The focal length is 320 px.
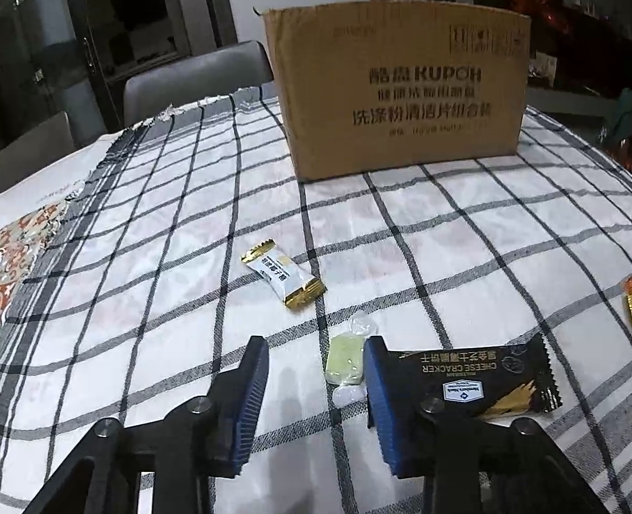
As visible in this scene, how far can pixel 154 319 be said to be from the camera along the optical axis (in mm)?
187

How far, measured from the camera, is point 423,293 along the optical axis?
0.176 m

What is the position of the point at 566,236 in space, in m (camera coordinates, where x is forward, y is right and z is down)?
(0.192, 0.191, -0.017)

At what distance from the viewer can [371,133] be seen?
0.251 meters

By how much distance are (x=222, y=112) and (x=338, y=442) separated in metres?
0.541

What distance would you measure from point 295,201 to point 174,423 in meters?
0.213

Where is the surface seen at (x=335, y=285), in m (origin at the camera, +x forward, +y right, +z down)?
(0.190, 0.012, 0.017)

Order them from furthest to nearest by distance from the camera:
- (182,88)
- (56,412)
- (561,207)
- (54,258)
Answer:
(182,88) > (54,258) > (561,207) > (56,412)

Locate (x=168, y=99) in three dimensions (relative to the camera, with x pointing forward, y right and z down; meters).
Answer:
(0.626, -0.340, -0.364)

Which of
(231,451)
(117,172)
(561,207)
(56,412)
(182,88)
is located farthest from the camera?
(182,88)

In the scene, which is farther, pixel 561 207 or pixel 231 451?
pixel 561 207

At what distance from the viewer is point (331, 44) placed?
0.638ft

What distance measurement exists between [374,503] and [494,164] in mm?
297

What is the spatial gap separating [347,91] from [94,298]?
253 millimetres

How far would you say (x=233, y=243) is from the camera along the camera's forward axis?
231 millimetres

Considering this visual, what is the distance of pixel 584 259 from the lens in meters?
0.172

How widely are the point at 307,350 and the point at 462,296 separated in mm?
92

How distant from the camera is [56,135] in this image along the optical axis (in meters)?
0.590

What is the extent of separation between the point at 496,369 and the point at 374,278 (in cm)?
9.0

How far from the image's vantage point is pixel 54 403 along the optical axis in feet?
0.466

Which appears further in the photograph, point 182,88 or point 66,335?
point 182,88

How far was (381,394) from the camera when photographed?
8.7 centimetres
